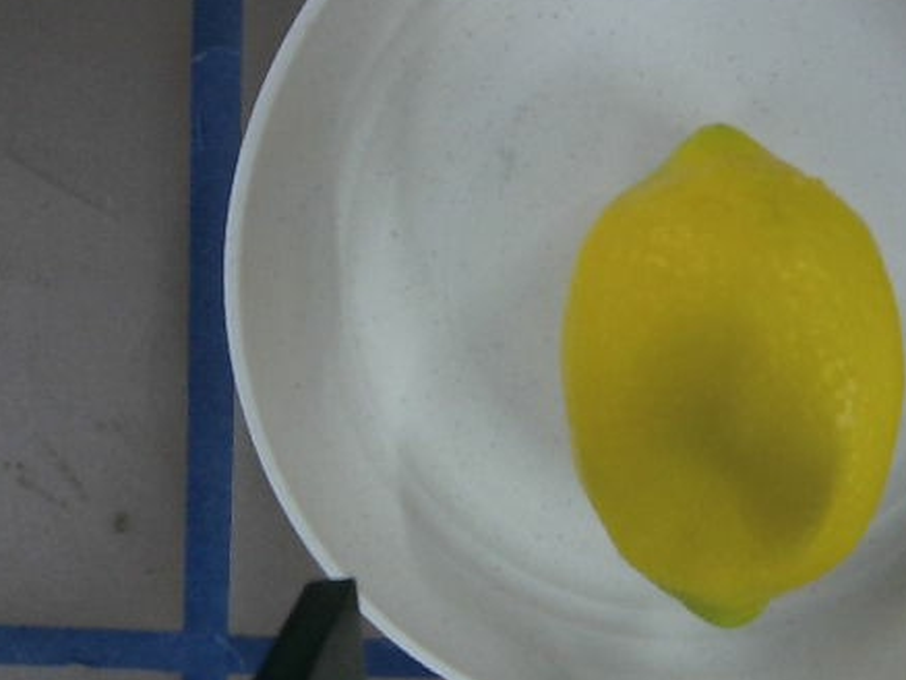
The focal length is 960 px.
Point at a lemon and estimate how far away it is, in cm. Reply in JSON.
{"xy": [733, 368], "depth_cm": 15.4}
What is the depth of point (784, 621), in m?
0.22
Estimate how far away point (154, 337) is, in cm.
20.6
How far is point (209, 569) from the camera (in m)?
0.22
